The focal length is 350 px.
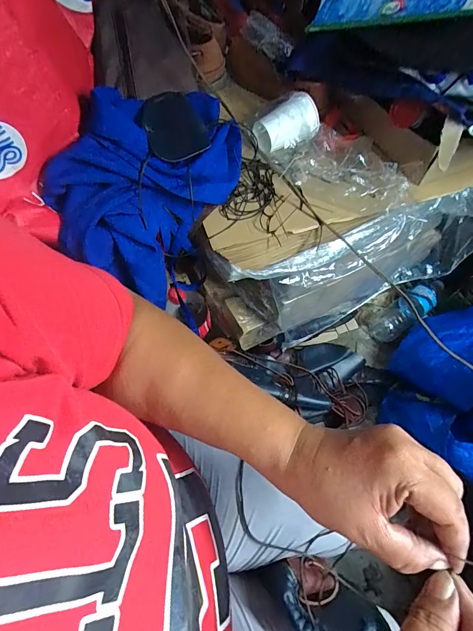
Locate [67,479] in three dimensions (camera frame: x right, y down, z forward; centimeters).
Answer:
(-8.0, 7.7, 16.7)

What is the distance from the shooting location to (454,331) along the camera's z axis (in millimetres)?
756

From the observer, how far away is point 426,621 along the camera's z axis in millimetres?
196

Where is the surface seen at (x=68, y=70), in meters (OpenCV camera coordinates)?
(-0.204, -0.298, 0.429)

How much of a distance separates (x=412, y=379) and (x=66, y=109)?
766 mm

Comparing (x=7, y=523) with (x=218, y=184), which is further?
(x=218, y=184)

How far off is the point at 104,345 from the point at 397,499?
212 millimetres

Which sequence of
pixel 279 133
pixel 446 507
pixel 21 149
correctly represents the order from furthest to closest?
pixel 279 133, pixel 21 149, pixel 446 507

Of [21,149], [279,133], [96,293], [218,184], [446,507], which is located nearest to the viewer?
[446,507]

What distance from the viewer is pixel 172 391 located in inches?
10.68

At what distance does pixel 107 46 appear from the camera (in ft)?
1.69

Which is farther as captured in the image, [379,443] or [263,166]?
[263,166]

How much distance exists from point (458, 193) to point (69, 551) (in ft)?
2.23

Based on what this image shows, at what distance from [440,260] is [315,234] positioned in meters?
0.29

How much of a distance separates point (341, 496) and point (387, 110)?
53.7cm

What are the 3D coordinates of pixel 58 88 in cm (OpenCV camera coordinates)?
(-20.8, -26.4, 41.1)

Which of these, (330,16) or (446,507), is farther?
(330,16)

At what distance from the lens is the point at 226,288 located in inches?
29.21

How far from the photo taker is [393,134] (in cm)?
54.4

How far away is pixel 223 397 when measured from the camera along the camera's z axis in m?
0.27

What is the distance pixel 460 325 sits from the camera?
2.518 ft

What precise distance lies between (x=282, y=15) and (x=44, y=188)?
592 mm

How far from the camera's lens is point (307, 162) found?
0.55 metres
